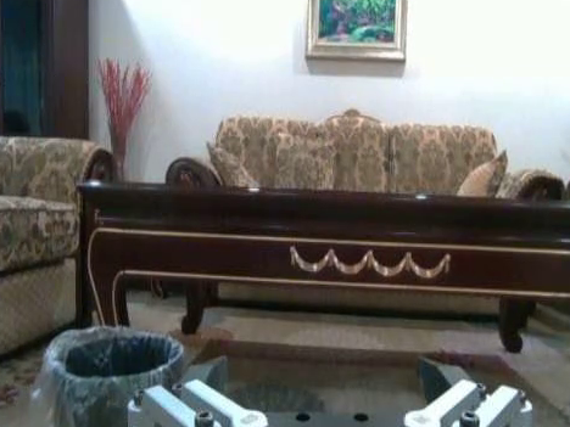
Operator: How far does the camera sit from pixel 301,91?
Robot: From where the picture was taken, pixel 301,91 is about 3.098 meters away.
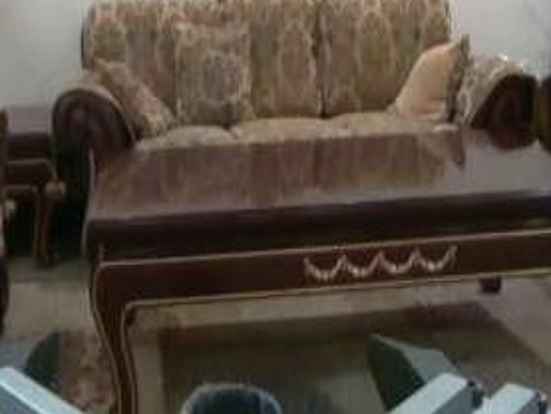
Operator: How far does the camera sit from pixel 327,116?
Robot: From where the picture was taken, pixel 327,116 is about 3.500 meters away.
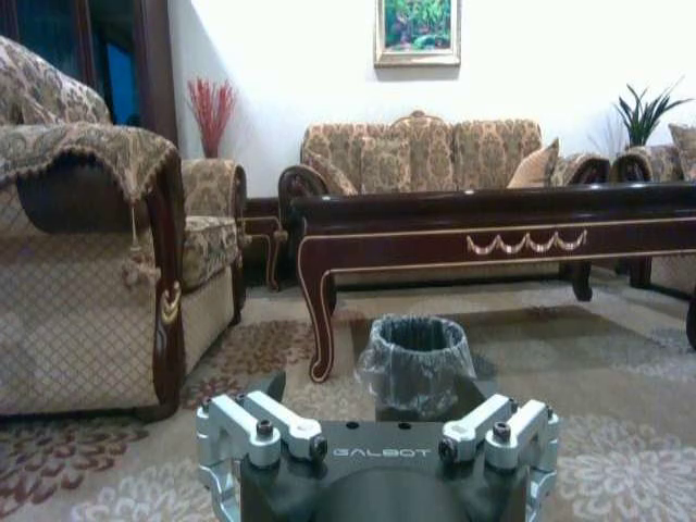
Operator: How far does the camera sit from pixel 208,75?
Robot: From where the picture was taken, pixel 208,75 is about 3.029 meters away.
